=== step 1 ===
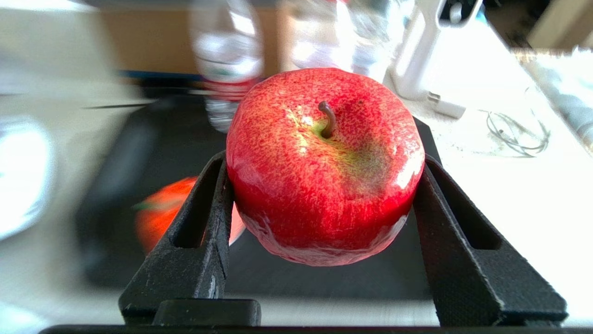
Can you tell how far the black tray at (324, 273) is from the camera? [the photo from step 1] It's roughly 12.3 in from the lens.
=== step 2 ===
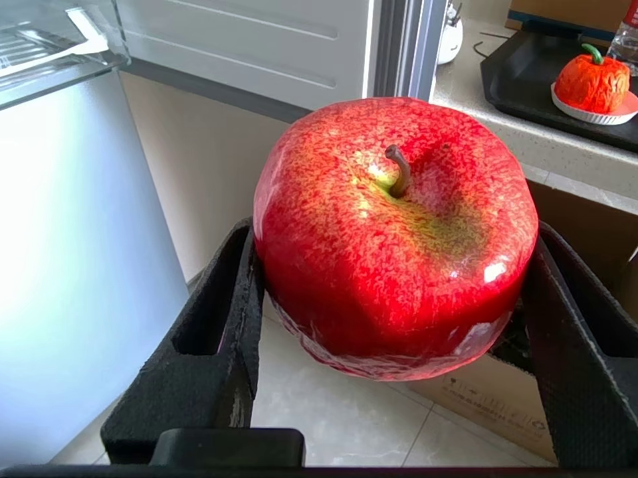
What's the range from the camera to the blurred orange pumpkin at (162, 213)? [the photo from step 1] I'd say 12.2 in.
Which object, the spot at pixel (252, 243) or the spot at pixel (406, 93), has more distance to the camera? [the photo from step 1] The spot at pixel (406, 93) is deeper.
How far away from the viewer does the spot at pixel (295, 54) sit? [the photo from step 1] Roughly 17.1 in.
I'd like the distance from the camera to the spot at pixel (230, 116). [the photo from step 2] Around 45.5 in.
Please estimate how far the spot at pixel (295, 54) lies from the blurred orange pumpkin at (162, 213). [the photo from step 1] Around 11.2 in, point to point.
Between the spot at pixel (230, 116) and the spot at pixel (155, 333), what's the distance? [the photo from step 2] 23.1 in or so.
